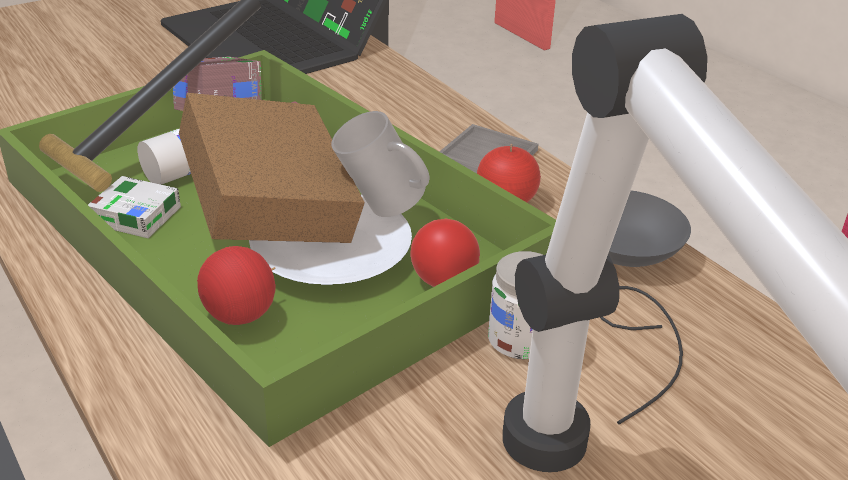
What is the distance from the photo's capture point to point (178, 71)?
1241 millimetres

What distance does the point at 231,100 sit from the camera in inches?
46.56

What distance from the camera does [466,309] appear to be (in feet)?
3.286

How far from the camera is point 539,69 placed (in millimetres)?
3633

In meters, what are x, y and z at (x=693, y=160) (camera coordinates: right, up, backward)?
(0.151, 0.045, -0.536)

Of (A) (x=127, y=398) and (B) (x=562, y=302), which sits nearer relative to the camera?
(B) (x=562, y=302)

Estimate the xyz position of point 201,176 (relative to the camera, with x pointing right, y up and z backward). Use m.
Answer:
(-0.254, 0.072, -1.092)

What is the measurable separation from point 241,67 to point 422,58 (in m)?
2.439

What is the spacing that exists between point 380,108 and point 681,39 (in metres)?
0.869

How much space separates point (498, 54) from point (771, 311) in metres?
2.787

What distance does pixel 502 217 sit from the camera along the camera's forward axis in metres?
1.123

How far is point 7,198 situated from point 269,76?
1.338 ft

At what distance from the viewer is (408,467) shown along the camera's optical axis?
86.9cm

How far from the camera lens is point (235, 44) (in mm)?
1590

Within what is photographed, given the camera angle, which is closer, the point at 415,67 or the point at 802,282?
the point at 802,282

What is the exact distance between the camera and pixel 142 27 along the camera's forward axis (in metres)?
1.667

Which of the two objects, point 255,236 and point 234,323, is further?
point 255,236
